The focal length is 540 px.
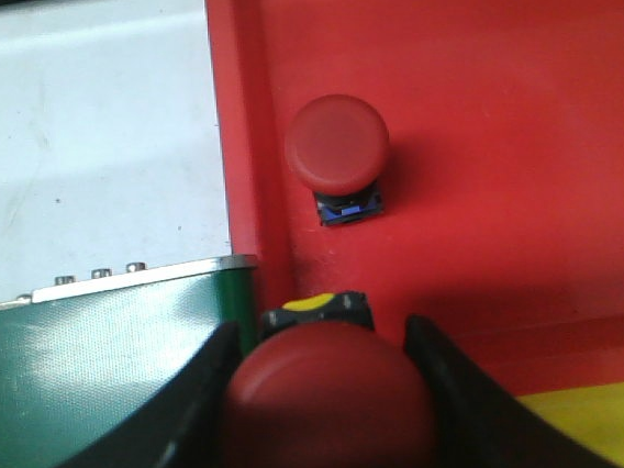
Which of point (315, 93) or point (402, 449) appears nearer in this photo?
point (402, 449)

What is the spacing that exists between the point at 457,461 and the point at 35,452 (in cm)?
16.8

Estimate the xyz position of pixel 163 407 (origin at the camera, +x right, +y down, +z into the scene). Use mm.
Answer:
(-22, 25, 82)

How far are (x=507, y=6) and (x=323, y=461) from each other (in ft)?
0.888

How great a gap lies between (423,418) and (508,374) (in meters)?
0.149

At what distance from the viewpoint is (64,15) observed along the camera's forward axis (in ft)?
0.989

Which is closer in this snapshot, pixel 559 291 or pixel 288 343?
pixel 288 343

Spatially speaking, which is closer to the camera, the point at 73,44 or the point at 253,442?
the point at 253,442

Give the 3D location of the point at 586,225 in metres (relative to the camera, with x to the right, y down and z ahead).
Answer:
(0.130, -0.004, 0.256)

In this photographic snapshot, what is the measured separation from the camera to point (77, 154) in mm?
286

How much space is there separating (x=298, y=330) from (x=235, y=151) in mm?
169

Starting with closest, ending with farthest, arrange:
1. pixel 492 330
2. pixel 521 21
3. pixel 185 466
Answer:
pixel 185 466 < pixel 492 330 < pixel 521 21

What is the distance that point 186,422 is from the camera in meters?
0.077

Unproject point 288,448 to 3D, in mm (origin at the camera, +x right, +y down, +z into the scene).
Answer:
(-3, 32, 82)

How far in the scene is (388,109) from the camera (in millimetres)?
277

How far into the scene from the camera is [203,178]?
278mm

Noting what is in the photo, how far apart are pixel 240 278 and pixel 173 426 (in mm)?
126

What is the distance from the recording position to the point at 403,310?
257mm

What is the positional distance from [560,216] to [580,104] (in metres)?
0.059

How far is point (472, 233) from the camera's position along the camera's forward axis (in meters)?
0.261

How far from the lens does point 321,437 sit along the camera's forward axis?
8.2 cm

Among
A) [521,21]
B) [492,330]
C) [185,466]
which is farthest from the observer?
[521,21]

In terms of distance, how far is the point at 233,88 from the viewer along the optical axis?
254 mm
